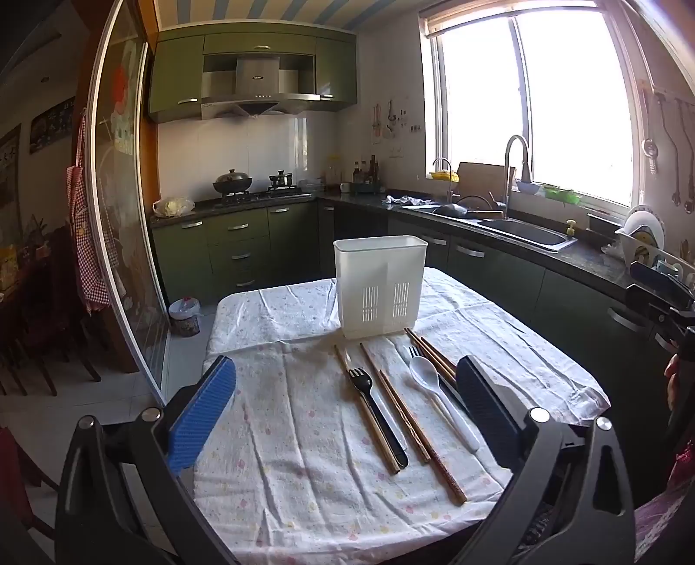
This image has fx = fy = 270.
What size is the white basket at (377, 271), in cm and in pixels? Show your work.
Physical size ≈ 16.3 cm
Edge pixels: (380, 237), (386, 332)
Size in pixels = √((386 − 380)² + (332 − 237)²) = 95 px
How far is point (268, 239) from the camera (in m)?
1.919
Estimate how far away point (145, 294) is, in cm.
125.4
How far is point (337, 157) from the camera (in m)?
2.413
